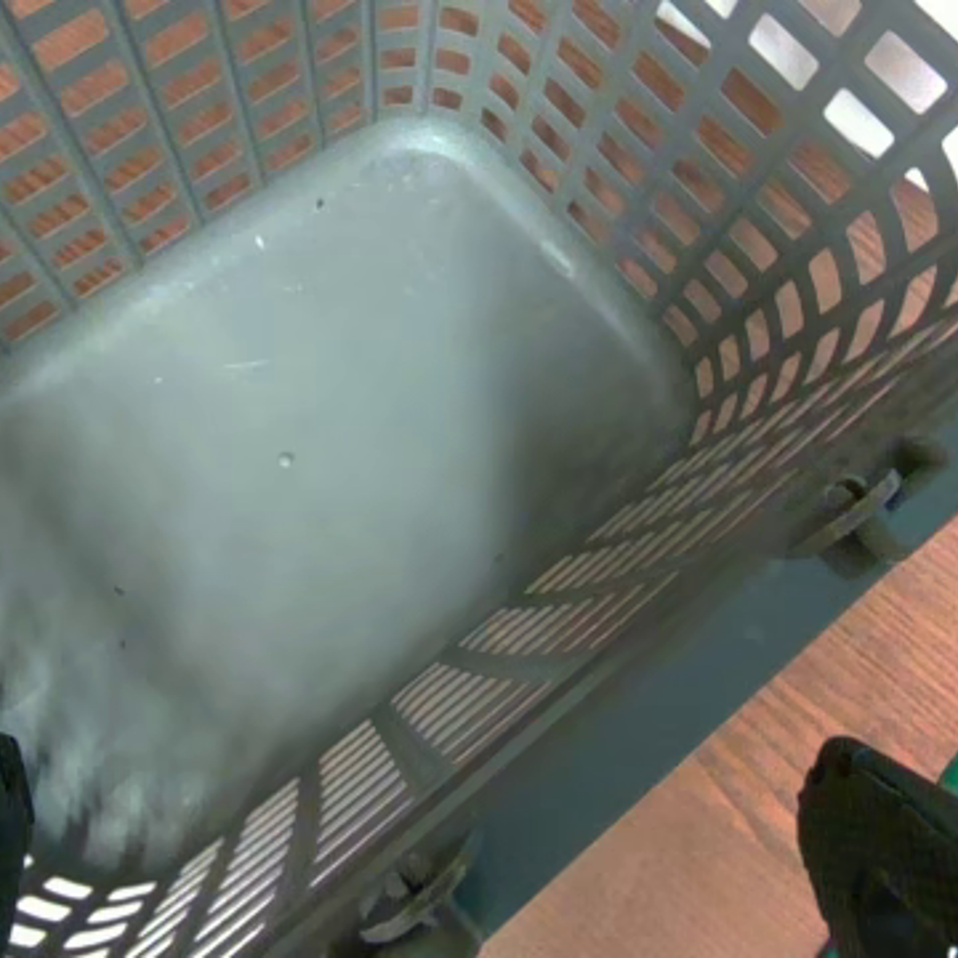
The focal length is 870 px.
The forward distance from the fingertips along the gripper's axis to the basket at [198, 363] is 0.314 meters.
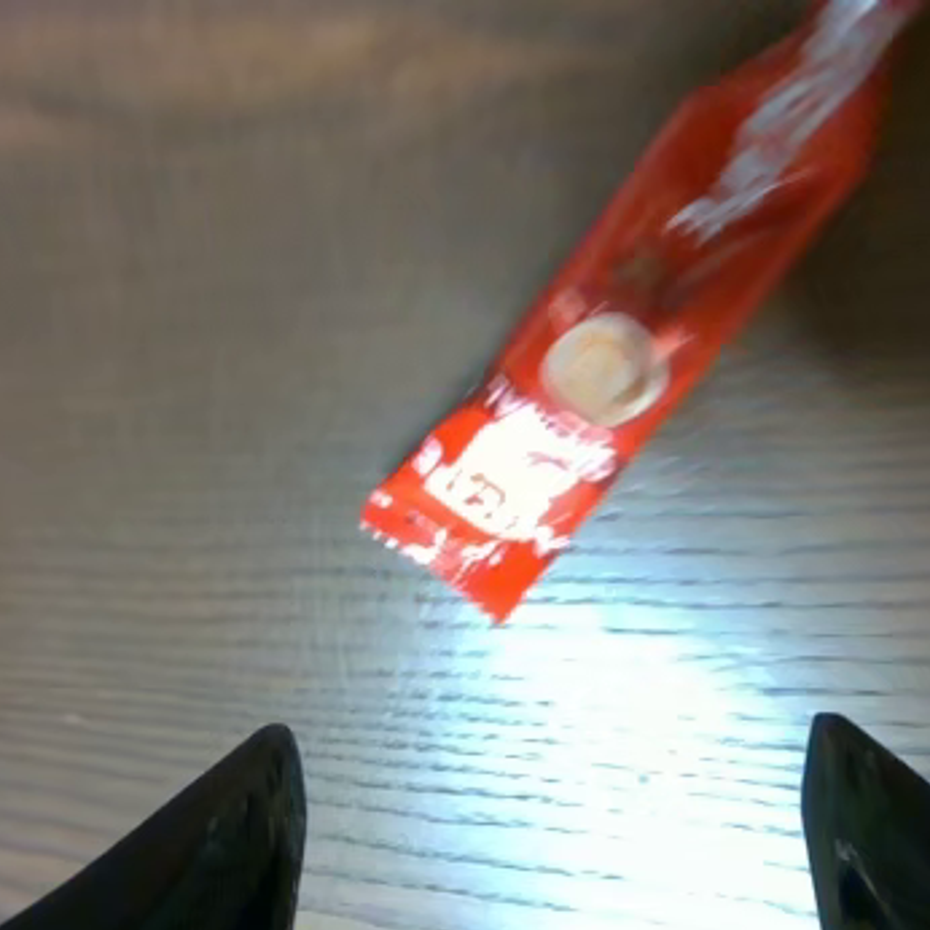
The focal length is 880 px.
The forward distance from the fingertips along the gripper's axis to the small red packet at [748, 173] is 0.064 meters.
